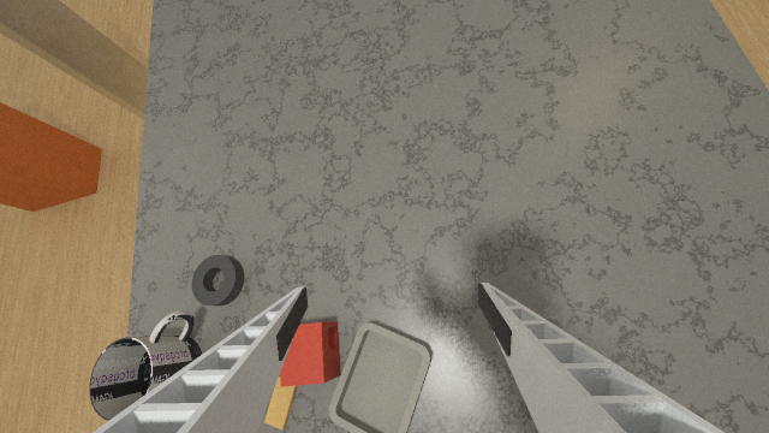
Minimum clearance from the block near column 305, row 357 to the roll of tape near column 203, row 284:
4 inches
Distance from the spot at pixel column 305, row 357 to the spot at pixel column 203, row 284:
8 inches
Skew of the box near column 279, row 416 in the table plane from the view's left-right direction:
75°
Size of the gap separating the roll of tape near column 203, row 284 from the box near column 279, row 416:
5 inches
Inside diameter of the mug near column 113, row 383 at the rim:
3 inches
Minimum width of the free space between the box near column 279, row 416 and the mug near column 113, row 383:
4 inches
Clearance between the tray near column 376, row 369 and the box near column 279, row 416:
2 inches
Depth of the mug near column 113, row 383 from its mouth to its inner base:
3 inches
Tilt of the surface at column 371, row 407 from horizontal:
0°
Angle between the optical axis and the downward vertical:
21°
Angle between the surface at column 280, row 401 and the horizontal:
0°
